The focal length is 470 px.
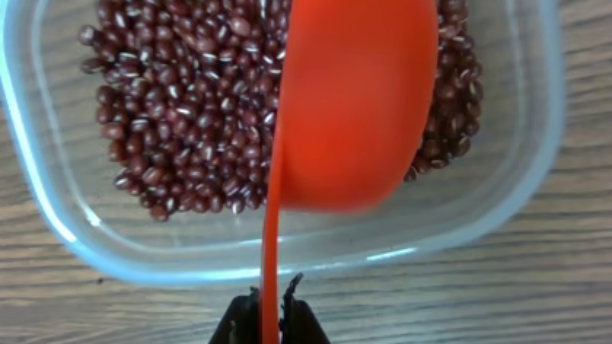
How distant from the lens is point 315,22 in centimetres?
9.2

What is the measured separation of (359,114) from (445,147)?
7.8cm

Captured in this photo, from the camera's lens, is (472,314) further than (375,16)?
Yes

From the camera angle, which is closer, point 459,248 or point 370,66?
point 370,66

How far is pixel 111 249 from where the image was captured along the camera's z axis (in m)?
0.15

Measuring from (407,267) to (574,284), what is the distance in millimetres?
70

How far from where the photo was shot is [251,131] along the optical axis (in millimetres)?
174

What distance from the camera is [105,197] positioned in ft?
0.71

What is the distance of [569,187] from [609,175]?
0.02 m

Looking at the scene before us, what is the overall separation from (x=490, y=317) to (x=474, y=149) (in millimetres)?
77

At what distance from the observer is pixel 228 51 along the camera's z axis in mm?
171

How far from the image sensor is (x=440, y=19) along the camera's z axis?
158 mm

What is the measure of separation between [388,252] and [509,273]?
53 millimetres

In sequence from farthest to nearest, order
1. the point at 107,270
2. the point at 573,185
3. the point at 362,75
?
the point at 573,185
the point at 107,270
the point at 362,75

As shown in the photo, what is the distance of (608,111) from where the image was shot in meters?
0.19

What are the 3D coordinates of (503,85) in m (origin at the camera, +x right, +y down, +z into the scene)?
(0.079, -0.035, 0.193)

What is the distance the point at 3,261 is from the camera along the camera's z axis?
0.785ft

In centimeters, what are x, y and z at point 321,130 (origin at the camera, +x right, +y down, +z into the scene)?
(0.3, -0.8, 9.4)

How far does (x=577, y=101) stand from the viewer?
19.1 cm

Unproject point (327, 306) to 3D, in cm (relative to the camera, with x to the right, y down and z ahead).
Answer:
(1.0, 6.3, 22.5)

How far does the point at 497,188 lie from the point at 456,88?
62 millimetres

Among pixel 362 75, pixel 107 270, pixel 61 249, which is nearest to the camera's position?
pixel 362 75

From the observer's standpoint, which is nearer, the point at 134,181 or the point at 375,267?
the point at 134,181
